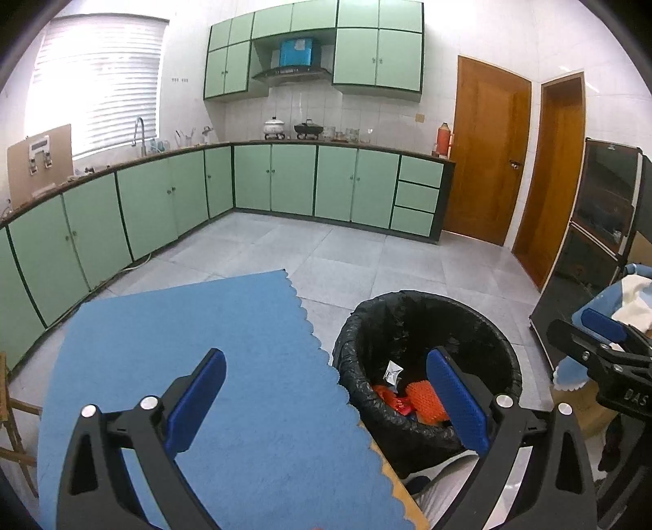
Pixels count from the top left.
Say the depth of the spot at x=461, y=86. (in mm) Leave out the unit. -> 1650
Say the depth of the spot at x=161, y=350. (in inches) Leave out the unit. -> 13.8
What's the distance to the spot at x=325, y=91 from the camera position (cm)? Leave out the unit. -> 209.6
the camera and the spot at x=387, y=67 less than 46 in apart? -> no
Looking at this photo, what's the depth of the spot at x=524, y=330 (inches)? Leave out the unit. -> 44.9
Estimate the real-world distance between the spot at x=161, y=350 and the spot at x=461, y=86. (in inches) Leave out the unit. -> 114.2
